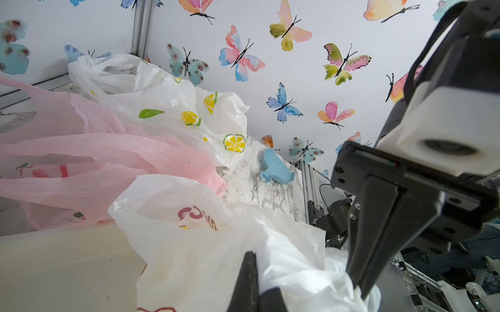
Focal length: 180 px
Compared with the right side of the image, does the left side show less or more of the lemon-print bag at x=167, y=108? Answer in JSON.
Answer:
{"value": "more"}
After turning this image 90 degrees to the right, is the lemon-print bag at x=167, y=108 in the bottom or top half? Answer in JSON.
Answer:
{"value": "top"}
